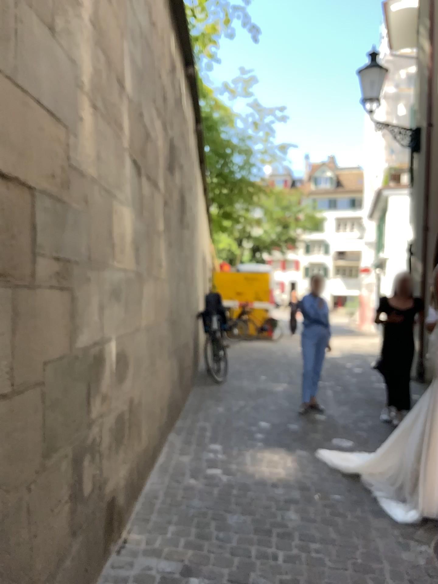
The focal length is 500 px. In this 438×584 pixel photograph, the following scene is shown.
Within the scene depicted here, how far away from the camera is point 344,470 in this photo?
357cm

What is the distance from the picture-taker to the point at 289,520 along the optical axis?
9.34ft

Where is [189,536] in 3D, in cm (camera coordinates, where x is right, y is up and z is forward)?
(-16, -128, 258)

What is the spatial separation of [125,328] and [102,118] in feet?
3.56

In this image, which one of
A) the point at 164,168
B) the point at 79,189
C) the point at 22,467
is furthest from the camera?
the point at 164,168

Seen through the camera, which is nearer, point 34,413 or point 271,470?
point 34,413

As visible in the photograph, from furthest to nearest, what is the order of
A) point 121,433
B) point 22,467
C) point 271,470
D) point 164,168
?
point 164,168
point 271,470
point 121,433
point 22,467

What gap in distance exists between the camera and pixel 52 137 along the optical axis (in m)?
1.67

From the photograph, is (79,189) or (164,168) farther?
(164,168)

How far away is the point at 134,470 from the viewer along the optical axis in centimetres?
292

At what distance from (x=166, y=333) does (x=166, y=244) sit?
779mm

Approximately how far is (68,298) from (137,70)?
1941 mm

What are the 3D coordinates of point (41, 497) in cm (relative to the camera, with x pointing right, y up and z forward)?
(-57, -66, 158)

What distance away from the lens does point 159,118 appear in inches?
158

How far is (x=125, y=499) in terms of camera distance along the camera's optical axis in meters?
2.66

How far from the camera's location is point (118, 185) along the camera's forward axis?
2.57 metres

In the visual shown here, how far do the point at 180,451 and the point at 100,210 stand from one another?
91.1 inches

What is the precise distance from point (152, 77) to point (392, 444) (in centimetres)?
318

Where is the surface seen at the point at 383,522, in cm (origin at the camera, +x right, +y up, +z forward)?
(96, -137, 292)

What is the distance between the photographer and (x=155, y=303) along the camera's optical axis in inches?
145

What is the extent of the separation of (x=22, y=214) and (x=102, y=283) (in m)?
0.82

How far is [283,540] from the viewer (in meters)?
2.61

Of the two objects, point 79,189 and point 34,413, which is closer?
point 34,413
